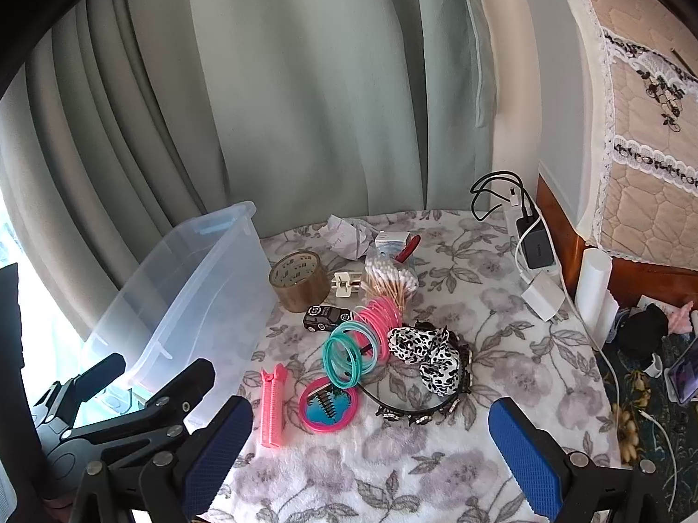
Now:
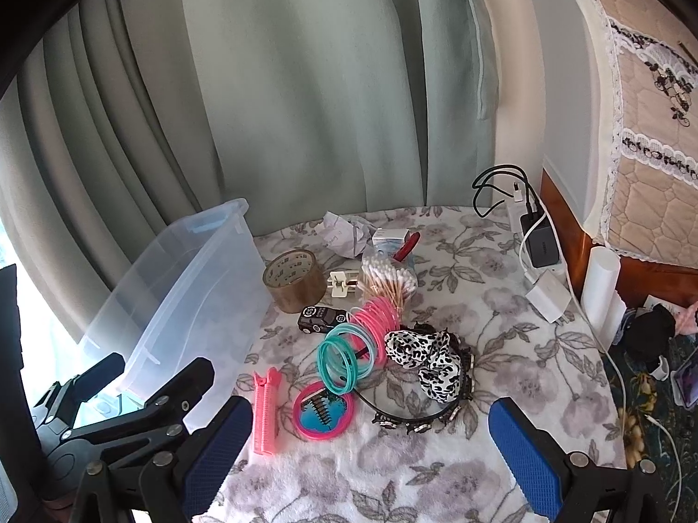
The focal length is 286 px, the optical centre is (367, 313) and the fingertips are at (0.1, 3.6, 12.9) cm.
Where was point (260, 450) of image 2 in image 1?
[268, 443]
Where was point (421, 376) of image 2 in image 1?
[422, 370]
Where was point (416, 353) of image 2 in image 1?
[417, 348]
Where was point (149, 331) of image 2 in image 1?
[161, 327]
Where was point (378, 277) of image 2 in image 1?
[381, 277]
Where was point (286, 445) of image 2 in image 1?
[292, 438]
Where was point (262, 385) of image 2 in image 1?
[269, 381]
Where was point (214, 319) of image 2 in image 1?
[221, 319]
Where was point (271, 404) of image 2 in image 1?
[278, 399]
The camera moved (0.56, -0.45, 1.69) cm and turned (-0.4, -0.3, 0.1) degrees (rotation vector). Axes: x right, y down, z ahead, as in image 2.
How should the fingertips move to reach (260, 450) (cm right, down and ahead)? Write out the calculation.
In image 1: (268, 443)
Lens distortion: too large to triangulate
Depth ≈ 26.3 cm
Right of the camera ≈ -11.4 cm
Down from the camera ≈ 14.6 cm
Offset = (right, down, depth) - fingertips = (-11.4, 14.6, 26.3) - (0.1, 3.6, 12.9) = (-11.5, 11.0, 13.4) cm
Between the fingers? no
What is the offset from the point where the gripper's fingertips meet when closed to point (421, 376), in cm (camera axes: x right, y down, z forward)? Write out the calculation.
In image 1: (422, 370)
Lens distortion: small
Without the rotation = (422, 370) rotated by (0.4, 0.3, -0.1) degrees = (424, 368)
Shift in y = 368 - 376 = -8 px, too small to triangulate
Depth ≈ 27.8 cm
Right of the camera ≈ 5.3 cm
Down from the camera ≈ 6.3 cm
Offset = (right, down, depth) - fingertips = (5.3, 6.3, 27.8) - (0.1, 3.6, 12.9) = (5.2, 2.7, 14.9) cm
Between the fingers? no
